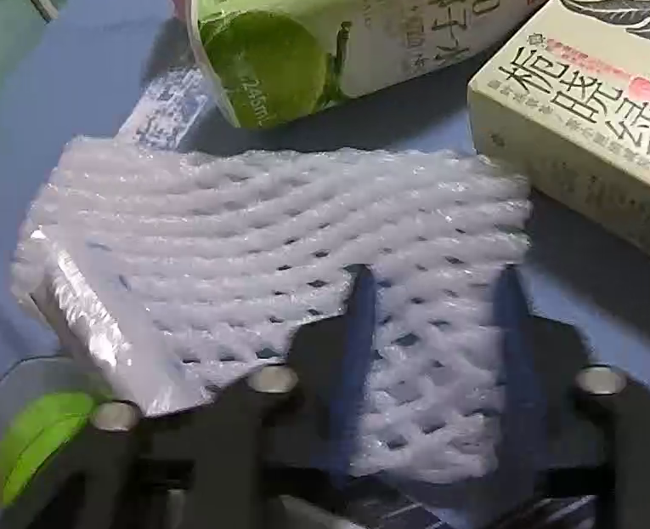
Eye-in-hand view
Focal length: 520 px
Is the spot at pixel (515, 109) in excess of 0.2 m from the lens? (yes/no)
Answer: No
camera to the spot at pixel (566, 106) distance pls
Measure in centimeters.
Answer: 11.3 cm
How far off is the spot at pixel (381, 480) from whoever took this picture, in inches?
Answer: 4.9 in
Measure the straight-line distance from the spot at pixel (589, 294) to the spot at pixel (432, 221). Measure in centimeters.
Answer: 4.7 cm
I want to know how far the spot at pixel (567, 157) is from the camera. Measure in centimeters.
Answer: 11.6 cm
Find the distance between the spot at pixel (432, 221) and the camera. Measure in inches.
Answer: 5.3 in
